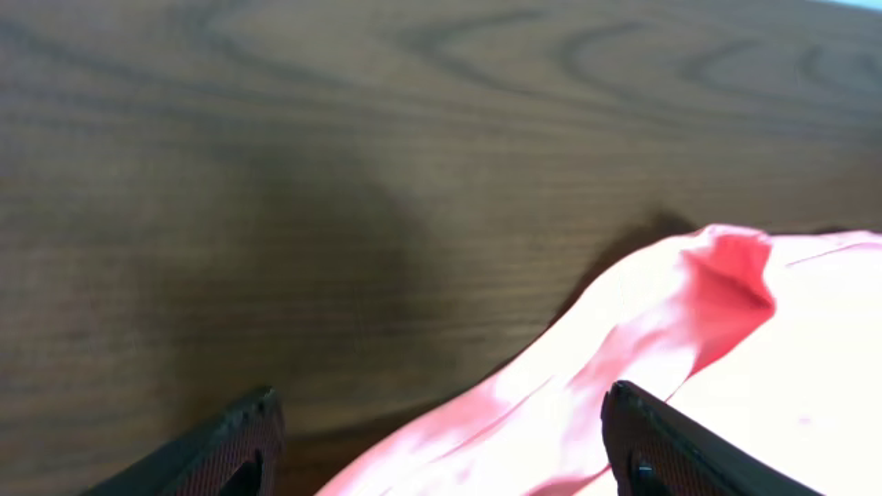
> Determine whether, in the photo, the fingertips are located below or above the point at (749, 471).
The fingertips appear above the point at (749, 471) in the photo.
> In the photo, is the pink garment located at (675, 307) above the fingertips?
Yes.
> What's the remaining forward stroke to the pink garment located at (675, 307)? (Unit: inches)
Still 4.6 in.
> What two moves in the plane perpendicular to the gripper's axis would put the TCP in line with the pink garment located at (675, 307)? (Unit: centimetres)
You'd move 11.6 cm right and 5.2 cm down.
